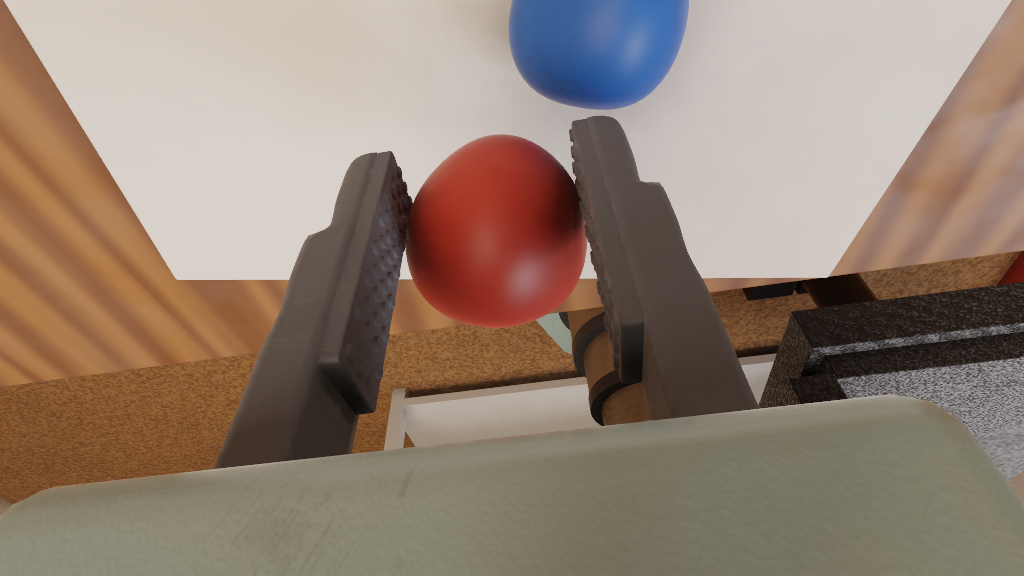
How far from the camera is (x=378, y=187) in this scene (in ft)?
0.347

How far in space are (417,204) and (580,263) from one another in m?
0.039

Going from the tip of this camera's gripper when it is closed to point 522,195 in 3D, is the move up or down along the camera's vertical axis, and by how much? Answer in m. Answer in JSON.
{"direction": "down", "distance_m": 0.020}

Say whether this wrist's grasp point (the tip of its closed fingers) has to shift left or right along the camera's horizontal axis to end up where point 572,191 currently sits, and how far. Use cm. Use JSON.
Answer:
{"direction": "right", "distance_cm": 1.9}

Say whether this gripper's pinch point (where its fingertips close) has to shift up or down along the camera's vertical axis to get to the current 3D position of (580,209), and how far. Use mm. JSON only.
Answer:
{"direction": "down", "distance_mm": 21}

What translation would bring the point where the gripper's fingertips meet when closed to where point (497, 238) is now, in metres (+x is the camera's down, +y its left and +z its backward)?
(0.029, -0.004, 0.032)

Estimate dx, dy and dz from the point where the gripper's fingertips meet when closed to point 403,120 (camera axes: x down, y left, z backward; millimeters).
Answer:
(-16, 29, -34)

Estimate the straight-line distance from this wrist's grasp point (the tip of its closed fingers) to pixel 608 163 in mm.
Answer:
43

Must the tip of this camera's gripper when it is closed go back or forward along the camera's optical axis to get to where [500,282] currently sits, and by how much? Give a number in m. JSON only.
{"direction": "back", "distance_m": 0.030}

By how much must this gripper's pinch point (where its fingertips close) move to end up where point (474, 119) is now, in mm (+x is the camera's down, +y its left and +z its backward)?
(-16, 6, -35)

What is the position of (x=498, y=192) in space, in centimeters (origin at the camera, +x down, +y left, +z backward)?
(-1.8, 0.3, -9.7)

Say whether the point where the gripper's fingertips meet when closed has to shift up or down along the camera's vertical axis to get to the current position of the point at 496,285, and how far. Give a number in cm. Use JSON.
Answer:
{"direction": "down", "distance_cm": 3.8}

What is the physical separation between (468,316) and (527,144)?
0.038 m

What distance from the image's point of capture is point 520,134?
0.168 m

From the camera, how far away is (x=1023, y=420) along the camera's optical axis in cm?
79.2

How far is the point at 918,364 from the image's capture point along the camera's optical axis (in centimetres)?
68.4

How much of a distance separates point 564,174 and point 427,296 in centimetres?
4.1

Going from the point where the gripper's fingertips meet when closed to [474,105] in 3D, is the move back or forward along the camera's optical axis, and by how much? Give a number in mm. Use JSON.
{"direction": "forward", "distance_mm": 31}

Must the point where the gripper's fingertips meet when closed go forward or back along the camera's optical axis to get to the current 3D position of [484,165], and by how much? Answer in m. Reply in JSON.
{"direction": "back", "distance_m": 0.030}

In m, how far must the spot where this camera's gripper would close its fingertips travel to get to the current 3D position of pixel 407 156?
0.053
